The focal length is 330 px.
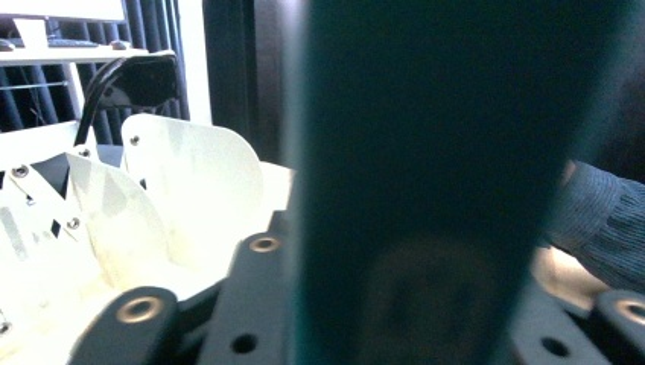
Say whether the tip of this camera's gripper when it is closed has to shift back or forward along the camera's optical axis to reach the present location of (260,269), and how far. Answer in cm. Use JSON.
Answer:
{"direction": "back", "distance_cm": 4.4}

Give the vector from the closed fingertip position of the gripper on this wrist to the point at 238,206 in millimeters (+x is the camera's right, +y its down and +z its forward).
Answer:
(-85, 13, 180)

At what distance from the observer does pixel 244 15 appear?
4.235 feet

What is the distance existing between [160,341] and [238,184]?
0.775 ft

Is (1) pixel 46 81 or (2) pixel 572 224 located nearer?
(2) pixel 572 224

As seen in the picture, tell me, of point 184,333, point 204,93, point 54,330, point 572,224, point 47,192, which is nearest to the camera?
point 184,333

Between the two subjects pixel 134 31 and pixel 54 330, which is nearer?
pixel 54 330

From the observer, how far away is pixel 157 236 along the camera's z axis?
0.244m

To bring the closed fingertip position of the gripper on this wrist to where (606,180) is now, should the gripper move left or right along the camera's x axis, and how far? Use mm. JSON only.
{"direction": "right", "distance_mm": 259}

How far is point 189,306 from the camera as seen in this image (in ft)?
0.224

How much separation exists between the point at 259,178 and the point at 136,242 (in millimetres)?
109

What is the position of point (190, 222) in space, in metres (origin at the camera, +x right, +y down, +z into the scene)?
(-0.133, 0.040, 0.332)

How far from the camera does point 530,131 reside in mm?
40

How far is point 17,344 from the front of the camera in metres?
0.274

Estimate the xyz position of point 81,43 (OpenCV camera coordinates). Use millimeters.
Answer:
(-1028, -596, 1396)

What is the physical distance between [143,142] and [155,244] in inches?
4.43

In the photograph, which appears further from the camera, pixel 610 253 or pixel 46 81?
pixel 46 81

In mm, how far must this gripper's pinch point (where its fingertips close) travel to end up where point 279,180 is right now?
490

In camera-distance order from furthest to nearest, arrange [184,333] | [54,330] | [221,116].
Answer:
[221,116], [54,330], [184,333]

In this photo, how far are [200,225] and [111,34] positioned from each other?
1.963m

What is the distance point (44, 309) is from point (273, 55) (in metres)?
1.370

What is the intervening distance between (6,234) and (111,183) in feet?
0.252

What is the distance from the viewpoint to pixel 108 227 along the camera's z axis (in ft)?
0.886

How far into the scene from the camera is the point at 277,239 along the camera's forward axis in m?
0.082

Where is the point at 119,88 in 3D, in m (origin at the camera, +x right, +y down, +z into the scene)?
(-0.516, -0.239, 0.833)

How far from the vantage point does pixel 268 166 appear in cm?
65.3

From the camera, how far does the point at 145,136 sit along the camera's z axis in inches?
12.16
